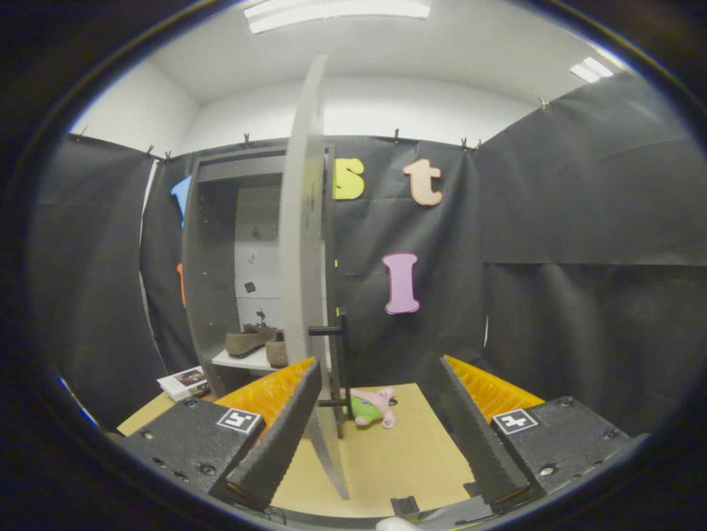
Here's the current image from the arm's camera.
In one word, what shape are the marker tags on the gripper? Square
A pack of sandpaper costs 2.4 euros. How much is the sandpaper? 2.4 euros
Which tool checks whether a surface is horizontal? A spirit level
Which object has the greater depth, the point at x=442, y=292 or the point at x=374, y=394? the point at x=442, y=292
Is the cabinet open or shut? Open
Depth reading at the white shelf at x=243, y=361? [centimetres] 58.8 centimetres
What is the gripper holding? The gripper isn't holding anything; its jaws are apart and empty.
